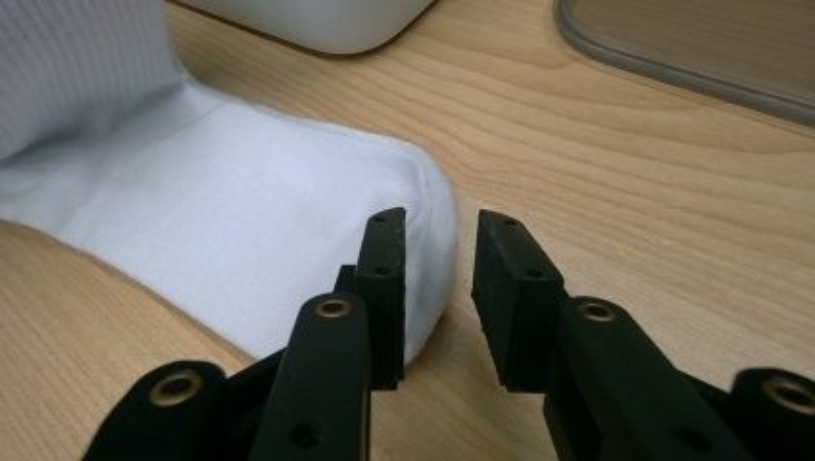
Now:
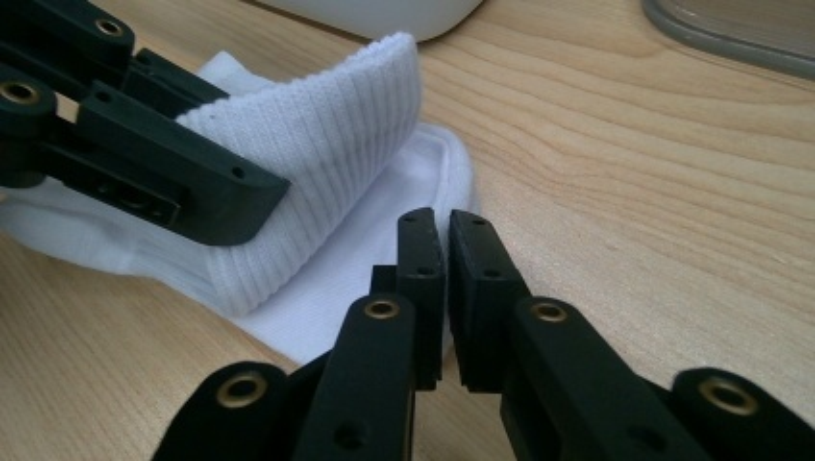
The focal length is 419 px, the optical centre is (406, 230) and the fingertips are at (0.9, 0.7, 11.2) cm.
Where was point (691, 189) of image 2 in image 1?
[585, 182]
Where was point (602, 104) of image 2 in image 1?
[516, 109]
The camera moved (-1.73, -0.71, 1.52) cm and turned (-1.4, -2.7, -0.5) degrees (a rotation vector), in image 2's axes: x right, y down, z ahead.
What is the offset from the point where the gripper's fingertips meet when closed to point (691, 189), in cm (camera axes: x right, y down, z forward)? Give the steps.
Same point in image 1: (585, 182)
Lens distortion: small
Without the rotation = (585, 182) rotated by (1.4, 2.7, 0.5) degrees = (610, 172)
Shift in x = 610 − 691 = -81 px
Pixels from centre = 610 − 406 = 204 px
Depth = (focal length × move right − pixels from centre × move ahead) ÷ shift = (419 × (-1.73) − 204 × 1.52) ÷ (-81) = (-724.87 − 310.08) ÷ (-81) = -1034.95 ÷ (-81) = 12.8 cm
Right of the camera = (x − centre x) × depth ÷ focal length = (691 − 406) × 12.8 ÷ 419 = 8.7 cm
Down from the camera = (y − centre y) × depth ÷ focal length = (189 − 230) × 12.8 ÷ 419 = -1.3 cm
Offset = (right, down, depth) − fingertips = (8.7, -1.3, 12.8) − (0.9, 0.7, 11.2) = (7.8, -2.0, 1.6) cm
Would closing now pinch that exact spot? no
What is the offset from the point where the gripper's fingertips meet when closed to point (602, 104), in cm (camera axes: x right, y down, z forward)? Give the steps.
Same point in image 1: (516, 109)
Lens distortion: small
Without the rotation = (516, 109) rotated by (1.4, 2.7, 0.5) degrees = (539, 97)
Shift in x = 539 − 602 = -63 px
Pixels from centre = 539 − 406 = 133 px
Depth = (focal length × move right − pixels from centre × move ahead) ÷ shift = (419 × (-1.73) − 133 × 1.52) ÷ (-63) = (-724.87 − 202.16) ÷ (-63) = -927.03 ÷ (-63) = 14.7 cm
Right of the camera = (x − centre x) × depth ÷ focal length = (602 − 406) × 14.7 ÷ 419 = 6.9 cm
Down from the camera = (y − centre y) × depth ÷ focal length = (104 − 230) × 14.7 ÷ 419 = -4.4 cm
Offset = (right, down, depth) − fingertips = (6.9, -4.4, 14.7) − (0.9, 0.7, 11.2) = (6.0, -5.1, 3.5) cm
Would closing now pinch that exact spot? no
